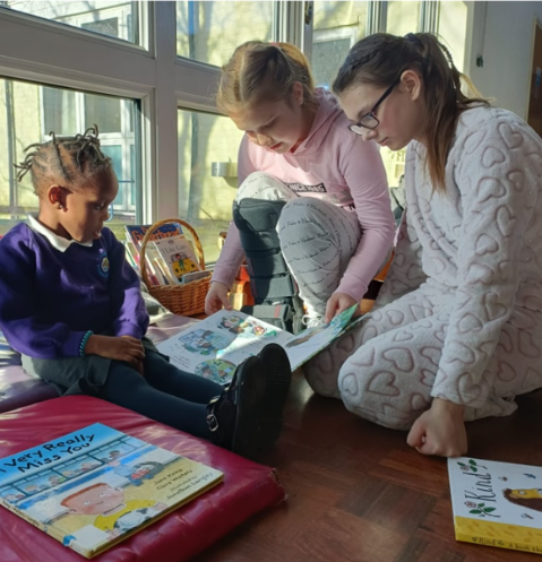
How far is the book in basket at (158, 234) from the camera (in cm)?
190.8
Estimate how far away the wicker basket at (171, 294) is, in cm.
178.1
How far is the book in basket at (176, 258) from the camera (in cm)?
193.2
